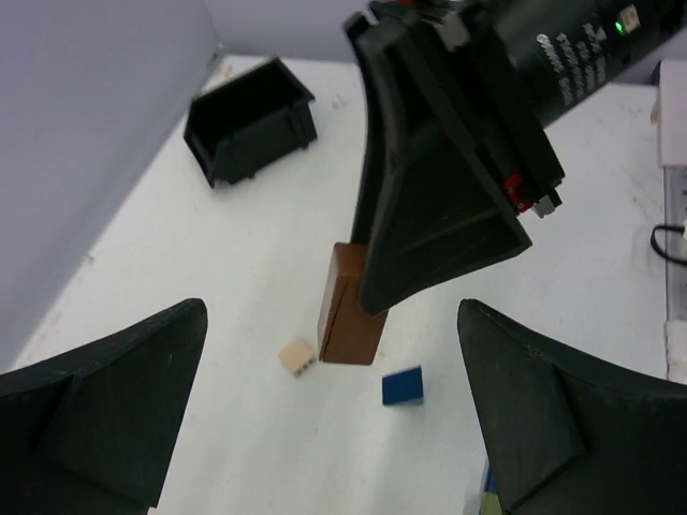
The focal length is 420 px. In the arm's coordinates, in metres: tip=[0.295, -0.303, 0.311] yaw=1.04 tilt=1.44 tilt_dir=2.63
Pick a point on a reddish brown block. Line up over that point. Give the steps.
Reddish brown block: at (349, 335)
Where the gripper would land: (400, 464)
Offset right in the picture: about -0.007 m
Offset up in the picture: about 0.035 m
Picture right, in the arm's axes = (cos(yaw), sin(yaw)) = (cos(1.04), sin(1.04)) = (0.506, 0.862)
Picture up, in the arm's axes = (-sin(yaw), cos(yaw)) = (-0.862, 0.506)
Move = offset right * picture right + offset up * picture up = -0.007 * (0.506, 0.862) + 0.035 * (-0.862, 0.506) = (-0.034, 0.012) m
Goal = tip + move = (0.295, -0.303) + (-0.034, 0.012) = (0.261, -0.291) m
Length of the move = sqrt((-0.034)^2 + 0.012^2) = 0.036 m
Lined up before moving (within 0.02 m)? 0.036 >= 0.02, so no
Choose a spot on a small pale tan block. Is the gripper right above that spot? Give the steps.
Small pale tan block: at (296, 356)
Where the gripper would land: (400, 464)
Offset right in the picture: about -0.105 m
Offset up in the picture: about 0.111 m
Picture right, in the arm's axes = (cos(yaw), sin(yaw)) = (cos(1.04), sin(1.04)) = (0.506, 0.862)
Picture up, in the arm's axes = (-sin(yaw), cos(yaw)) = (-0.862, 0.506)
Move = offset right * picture right + offset up * picture up = -0.105 * (0.506, 0.862) + 0.111 * (-0.862, 0.506) = (-0.149, -0.034) m
Goal = tip + move = (0.295, -0.303) + (-0.149, -0.034) = (0.146, -0.337) m
Length of the move = sqrt((-0.149)^2 + (-0.034)^2) = 0.153 m
Lined up (within 0.02 m)? 0.153 >= 0.02, so no
